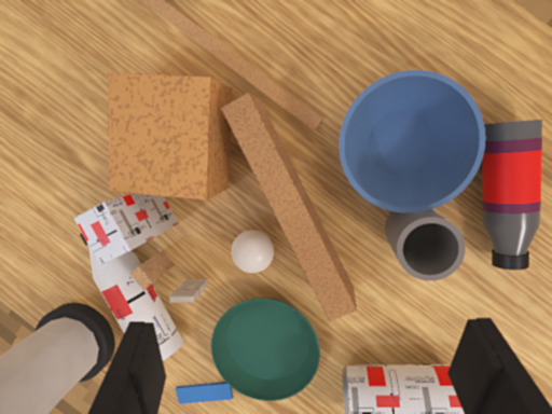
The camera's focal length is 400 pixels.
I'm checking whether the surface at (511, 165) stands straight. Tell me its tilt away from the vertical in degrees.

69

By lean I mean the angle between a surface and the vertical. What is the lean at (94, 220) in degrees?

90

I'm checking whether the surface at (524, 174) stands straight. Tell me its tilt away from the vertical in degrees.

86

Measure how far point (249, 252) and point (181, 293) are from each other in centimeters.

8

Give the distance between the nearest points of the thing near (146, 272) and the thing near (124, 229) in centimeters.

2

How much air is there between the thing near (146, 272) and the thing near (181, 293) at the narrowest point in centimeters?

2

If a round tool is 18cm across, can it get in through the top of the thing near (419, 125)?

No.

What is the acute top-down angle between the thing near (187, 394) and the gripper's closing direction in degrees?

10

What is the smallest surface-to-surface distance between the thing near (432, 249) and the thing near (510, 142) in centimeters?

3

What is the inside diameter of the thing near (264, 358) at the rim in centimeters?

11

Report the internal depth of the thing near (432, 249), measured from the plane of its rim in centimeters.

7

